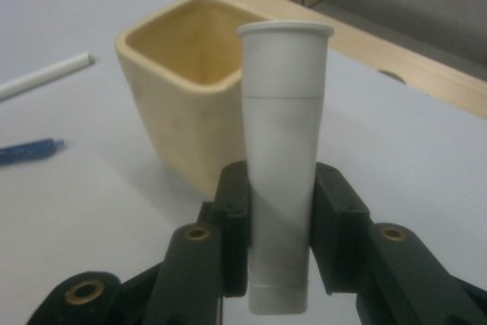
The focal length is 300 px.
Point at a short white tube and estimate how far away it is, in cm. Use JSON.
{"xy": [284, 44], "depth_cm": 7.5}
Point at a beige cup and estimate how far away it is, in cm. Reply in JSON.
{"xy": [180, 50], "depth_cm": 21.4}
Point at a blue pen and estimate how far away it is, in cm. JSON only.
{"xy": [40, 149], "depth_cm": 25.4}
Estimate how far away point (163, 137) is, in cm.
20.2
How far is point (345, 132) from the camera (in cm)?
27.9
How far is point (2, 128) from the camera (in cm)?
27.7
